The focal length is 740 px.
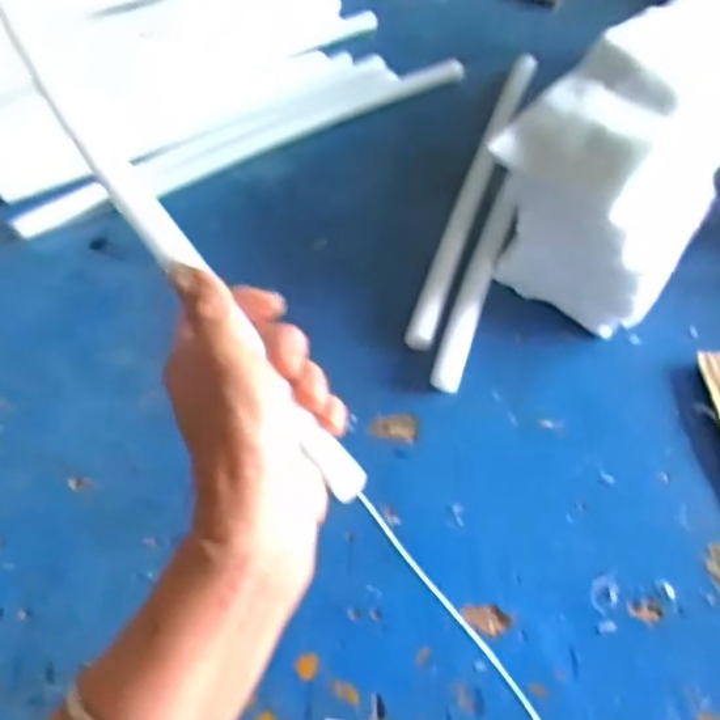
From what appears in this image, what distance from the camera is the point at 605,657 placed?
0.371 meters

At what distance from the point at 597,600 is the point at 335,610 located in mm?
137

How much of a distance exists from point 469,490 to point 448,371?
0.255ft

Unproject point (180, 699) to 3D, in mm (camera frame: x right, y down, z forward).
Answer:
(-62, 116, 255)

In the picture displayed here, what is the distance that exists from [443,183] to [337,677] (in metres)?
0.358

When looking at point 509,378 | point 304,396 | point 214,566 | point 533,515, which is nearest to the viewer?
point 214,566

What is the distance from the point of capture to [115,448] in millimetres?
436

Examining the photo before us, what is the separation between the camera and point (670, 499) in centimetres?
42.5

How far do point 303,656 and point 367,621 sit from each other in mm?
37

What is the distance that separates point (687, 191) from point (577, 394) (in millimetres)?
185

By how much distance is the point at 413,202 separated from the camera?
0.553 m

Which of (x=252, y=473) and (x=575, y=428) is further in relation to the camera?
(x=575, y=428)

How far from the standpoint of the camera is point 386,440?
1.455 feet

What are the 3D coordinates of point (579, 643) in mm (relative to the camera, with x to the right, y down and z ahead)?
(110, 143, 374)

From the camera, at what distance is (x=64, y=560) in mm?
396

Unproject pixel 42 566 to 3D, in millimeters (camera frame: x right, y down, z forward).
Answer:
(-168, 109, 393)

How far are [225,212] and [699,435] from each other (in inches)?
13.71

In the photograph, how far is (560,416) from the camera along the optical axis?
458mm

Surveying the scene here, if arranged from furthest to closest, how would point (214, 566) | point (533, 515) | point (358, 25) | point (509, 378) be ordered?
point (358, 25) > point (509, 378) > point (533, 515) > point (214, 566)

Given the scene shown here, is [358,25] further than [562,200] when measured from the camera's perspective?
Yes

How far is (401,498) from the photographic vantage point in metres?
0.422

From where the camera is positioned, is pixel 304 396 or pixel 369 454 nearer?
pixel 304 396

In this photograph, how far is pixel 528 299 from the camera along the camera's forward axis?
50.7cm
